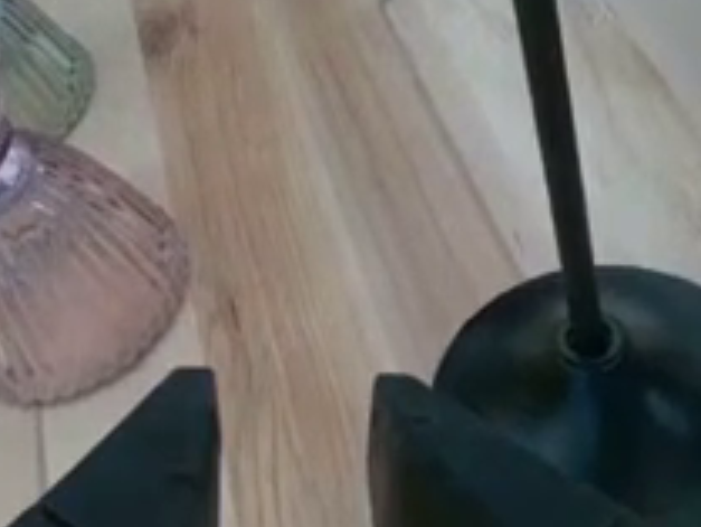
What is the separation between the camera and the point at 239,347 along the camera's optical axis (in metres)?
0.270

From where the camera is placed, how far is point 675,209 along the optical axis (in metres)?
0.265

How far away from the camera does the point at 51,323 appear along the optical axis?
0.262 m

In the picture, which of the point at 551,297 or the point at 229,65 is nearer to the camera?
the point at 551,297

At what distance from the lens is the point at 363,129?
307 millimetres

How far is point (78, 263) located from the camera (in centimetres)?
26.1

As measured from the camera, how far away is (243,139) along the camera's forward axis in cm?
31.6

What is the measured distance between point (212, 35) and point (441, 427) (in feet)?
0.910

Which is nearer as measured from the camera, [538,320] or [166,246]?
[538,320]

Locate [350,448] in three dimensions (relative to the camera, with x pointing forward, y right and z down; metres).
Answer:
(0.246, -0.001, 0.041)

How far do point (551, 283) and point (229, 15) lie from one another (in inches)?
6.45

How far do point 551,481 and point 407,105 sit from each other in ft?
0.763

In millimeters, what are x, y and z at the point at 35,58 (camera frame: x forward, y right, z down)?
(322, -96, -62)

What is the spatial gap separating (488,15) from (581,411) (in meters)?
0.146

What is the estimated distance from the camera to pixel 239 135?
31.8cm

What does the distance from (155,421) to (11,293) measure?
0.592ft

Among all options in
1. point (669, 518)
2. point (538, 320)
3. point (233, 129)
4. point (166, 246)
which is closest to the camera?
point (669, 518)

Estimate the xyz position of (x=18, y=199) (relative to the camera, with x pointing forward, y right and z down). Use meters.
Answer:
(0.250, -0.078, -0.015)

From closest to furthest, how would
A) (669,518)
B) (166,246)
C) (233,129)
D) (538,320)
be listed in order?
1. (669,518)
2. (538,320)
3. (166,246)
4. (233,129)

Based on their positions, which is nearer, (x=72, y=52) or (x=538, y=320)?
(x=538, y=320)

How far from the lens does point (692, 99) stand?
285 millimetres

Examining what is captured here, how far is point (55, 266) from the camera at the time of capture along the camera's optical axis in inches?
10.17

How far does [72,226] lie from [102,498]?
193 millimetres
